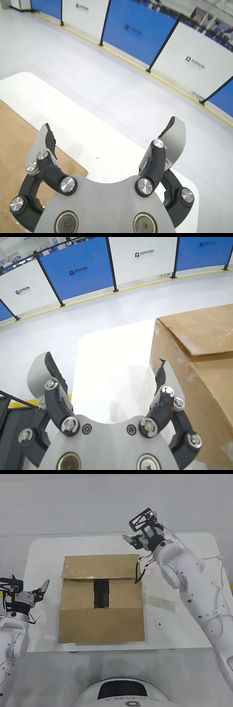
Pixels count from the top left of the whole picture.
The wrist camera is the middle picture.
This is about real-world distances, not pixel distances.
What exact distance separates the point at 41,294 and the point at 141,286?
7.890 feet

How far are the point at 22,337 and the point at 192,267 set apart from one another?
4202 millimetres

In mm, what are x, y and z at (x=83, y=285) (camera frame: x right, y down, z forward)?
(-780, -1599, 2428)

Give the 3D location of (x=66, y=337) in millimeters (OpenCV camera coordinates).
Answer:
(-845, -276, 1729)

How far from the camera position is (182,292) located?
80.95 inches

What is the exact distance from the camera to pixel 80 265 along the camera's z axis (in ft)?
7.066

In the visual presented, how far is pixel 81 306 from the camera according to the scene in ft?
7.777

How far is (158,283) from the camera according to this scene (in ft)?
8.171

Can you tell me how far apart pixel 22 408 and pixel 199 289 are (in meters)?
3.368

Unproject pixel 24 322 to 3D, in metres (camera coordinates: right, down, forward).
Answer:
(-2.293, -0.781, 2.412)

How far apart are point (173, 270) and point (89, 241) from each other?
1.973 meters

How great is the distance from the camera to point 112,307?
2101mm

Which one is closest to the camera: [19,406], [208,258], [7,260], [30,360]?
[19,406]

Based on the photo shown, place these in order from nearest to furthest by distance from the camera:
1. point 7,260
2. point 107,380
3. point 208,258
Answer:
point 107,380 < point 208,258 < point 7,260

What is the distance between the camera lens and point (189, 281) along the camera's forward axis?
2.326 metres

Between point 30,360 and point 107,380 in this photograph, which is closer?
point 107,380

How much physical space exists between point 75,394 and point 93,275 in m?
2.789

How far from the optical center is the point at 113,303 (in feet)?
7.258

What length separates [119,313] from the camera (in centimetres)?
191.7

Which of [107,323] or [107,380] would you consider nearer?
[107,380]

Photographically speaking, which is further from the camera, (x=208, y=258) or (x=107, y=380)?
(x=208, y=258)

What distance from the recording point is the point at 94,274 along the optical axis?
2324mm

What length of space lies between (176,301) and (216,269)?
209.2 centimetres
